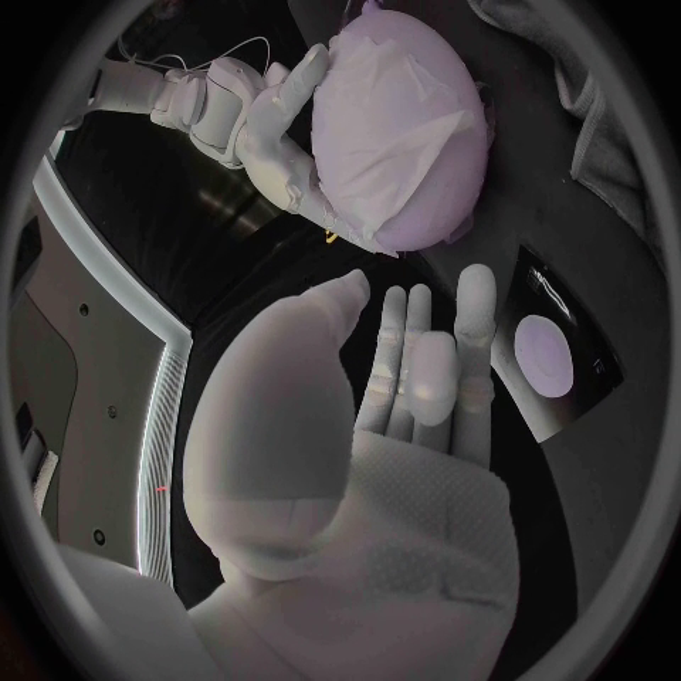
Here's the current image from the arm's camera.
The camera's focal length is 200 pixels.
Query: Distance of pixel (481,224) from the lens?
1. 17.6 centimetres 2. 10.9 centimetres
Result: 1
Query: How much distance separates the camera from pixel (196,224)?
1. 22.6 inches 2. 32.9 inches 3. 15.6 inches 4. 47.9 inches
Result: 2
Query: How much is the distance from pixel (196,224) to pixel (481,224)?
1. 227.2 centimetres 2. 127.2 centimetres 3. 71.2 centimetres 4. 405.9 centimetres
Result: 2
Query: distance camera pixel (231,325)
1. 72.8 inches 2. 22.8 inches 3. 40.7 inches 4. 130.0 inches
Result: 3
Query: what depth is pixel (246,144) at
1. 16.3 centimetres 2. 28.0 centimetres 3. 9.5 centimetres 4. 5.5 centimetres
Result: 1
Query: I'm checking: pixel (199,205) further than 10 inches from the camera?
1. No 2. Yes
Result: 2
